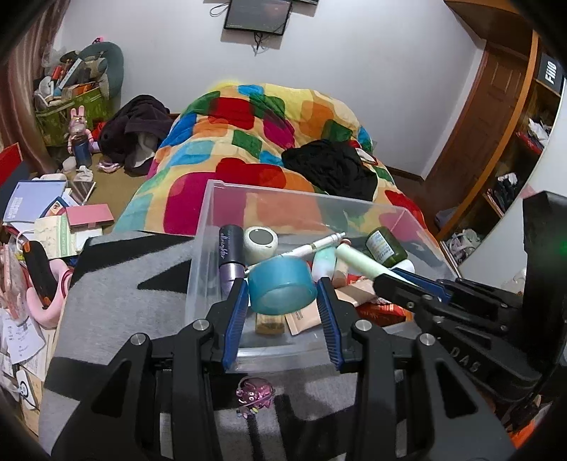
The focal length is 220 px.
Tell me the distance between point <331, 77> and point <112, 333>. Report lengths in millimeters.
1807 mm.
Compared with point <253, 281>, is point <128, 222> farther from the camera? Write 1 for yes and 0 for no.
1
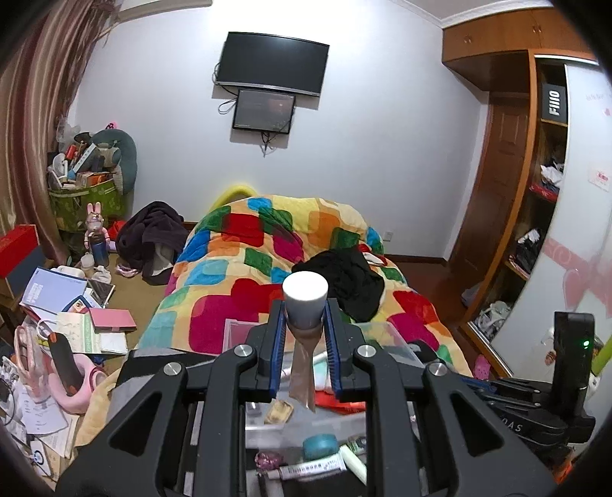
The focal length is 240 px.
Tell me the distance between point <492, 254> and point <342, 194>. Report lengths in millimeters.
1489 mm.
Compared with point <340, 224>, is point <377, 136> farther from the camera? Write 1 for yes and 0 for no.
1
